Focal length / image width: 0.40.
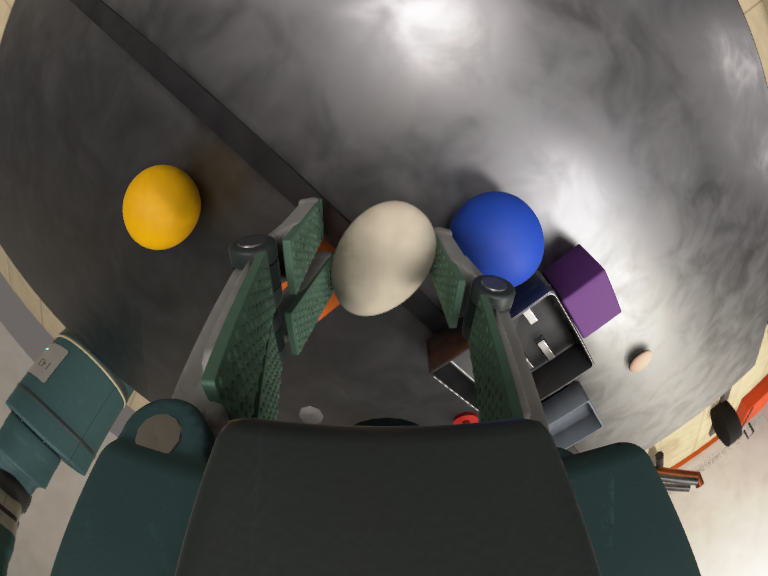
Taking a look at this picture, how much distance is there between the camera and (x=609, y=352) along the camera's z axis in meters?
0.292

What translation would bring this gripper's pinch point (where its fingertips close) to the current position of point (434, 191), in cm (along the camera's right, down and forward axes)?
(4.0, -5.3, 3.6)

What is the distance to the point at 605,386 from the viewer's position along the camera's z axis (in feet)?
1.072

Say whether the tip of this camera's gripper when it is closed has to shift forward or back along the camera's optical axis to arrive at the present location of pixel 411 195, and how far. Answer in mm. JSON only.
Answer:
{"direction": "forward", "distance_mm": 39}

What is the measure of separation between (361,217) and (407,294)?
0.160 feet

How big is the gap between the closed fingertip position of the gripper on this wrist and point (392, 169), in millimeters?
73

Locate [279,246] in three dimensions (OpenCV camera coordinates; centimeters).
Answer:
(-4.6, -1.8, 13.1)

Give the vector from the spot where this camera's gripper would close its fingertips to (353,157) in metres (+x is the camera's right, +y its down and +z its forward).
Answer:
(-0.016, -0.074, 0.025)

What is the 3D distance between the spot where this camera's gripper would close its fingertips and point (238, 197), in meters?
0.130

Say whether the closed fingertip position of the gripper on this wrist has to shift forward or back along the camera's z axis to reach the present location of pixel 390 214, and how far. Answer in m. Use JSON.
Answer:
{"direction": "back", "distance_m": 0.019}

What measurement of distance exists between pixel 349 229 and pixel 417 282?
0.047 m

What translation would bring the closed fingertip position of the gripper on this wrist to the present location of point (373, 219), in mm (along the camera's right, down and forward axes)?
(-1, -20, -17)

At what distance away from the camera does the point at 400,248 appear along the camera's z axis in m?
0.151

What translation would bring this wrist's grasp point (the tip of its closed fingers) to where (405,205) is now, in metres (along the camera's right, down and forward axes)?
(0.016, -0.028, -0.015)

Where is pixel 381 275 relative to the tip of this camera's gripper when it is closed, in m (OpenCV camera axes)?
(0.003, 0.009, -0.022)

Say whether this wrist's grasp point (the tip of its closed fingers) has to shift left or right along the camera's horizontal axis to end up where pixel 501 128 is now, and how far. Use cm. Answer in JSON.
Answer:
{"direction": "right", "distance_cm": 8.5}

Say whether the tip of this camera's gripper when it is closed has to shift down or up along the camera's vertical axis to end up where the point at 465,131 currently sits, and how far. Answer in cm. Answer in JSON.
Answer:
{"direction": "up", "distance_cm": 9.0}

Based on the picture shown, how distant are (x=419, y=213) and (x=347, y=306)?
0.066 m

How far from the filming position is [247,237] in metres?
0.118

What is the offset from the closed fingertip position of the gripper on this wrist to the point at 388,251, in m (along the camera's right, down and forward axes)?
(0.007, -0.002, -0.024)
